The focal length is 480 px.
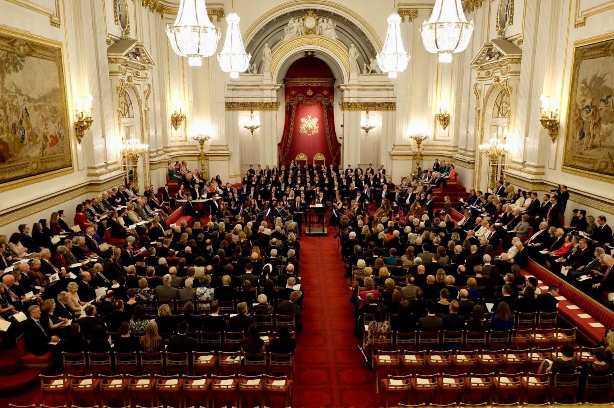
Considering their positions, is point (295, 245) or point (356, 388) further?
point (295, 245)

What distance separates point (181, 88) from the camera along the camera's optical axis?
23281 mm

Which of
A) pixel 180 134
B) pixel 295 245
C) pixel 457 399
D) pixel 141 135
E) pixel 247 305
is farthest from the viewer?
pixel 180 134

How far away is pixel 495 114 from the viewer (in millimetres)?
18922

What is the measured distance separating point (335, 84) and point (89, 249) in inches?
763

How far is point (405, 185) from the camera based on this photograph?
21.7 m

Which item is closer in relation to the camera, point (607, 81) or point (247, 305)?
point (247, 305)

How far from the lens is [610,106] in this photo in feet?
39.1

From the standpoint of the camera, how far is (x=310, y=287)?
38.8 feet

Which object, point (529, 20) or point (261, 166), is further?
point (261, 166)

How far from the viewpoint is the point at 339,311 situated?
10367 mm

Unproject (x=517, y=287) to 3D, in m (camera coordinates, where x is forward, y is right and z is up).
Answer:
(9.23, 4.03, -1.60)

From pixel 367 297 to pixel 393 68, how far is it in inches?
243

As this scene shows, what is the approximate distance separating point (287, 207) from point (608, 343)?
11.6 metres

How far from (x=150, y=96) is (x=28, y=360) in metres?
14.9

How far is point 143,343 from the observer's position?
6988 mm

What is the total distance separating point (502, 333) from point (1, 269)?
937cm

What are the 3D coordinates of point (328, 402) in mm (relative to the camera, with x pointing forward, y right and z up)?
(7156, 317, -2947)

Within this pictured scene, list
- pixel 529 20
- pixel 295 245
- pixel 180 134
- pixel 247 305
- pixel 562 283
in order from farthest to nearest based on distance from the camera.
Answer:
pixel 180 134, pixel 529 20, pixel 295 245, pixel 562 283, pixel 247 305

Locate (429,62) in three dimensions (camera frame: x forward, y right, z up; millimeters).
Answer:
(23797, 6057, 6982)

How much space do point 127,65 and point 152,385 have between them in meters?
14.1

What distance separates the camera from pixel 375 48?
24484 mm

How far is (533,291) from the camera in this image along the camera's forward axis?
8359 millimetres
